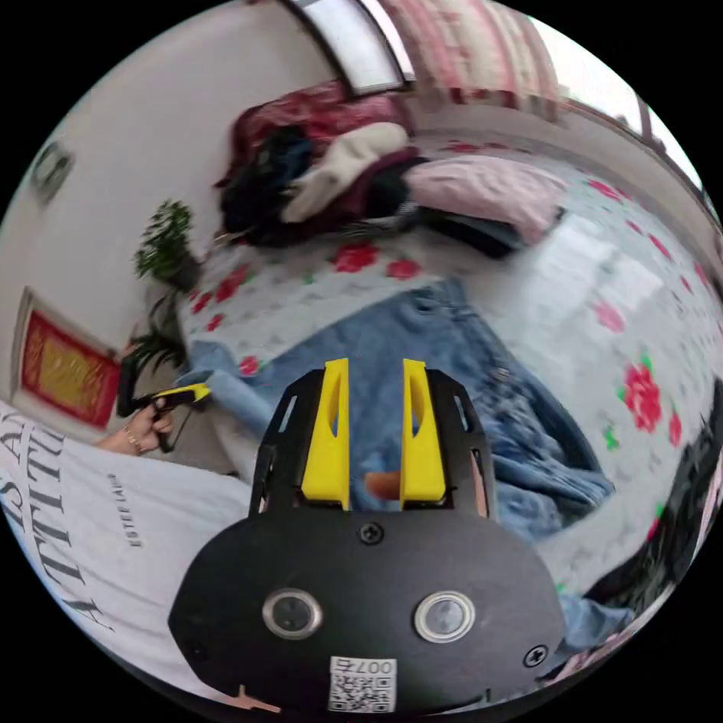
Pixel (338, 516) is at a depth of 1.8 inches.
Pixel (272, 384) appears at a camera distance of 18.6 inches.
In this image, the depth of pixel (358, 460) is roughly 13.3 inches.
